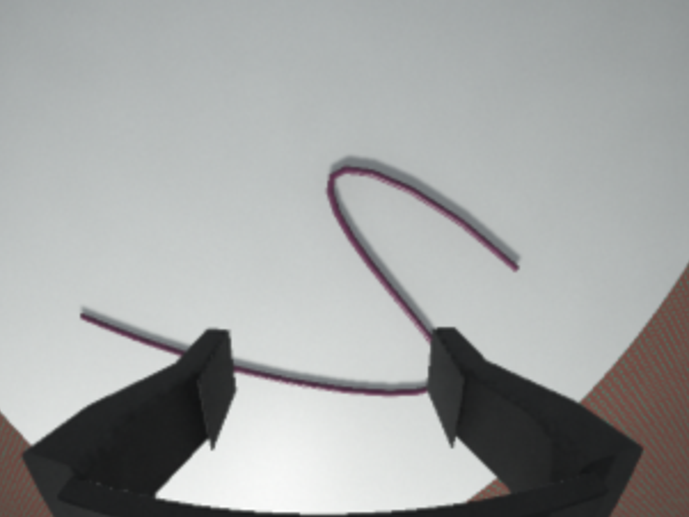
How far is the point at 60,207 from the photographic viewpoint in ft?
0.674

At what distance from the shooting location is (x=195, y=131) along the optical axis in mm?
198

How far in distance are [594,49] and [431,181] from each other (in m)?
0.146

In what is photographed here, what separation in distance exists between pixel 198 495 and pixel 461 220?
274mm

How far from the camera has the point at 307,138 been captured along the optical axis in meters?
0.200

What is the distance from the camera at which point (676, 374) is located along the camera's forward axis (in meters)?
1.063

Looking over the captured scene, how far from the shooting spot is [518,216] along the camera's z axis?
210 millimetres

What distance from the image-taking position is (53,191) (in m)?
0.203

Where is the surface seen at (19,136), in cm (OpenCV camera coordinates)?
(-22.6, -8.0, 19.5)

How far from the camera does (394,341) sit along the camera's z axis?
224 millimetres

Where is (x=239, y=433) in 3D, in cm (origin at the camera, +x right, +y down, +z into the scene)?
(-6.9, 11.8, 23.7)

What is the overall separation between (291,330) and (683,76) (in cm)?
33.4

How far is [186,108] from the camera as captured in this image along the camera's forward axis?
0.641 ft

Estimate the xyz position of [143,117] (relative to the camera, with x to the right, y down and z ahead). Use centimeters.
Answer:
(-11.8, -8.0, 19.6)

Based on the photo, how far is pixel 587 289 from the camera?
0.220 m
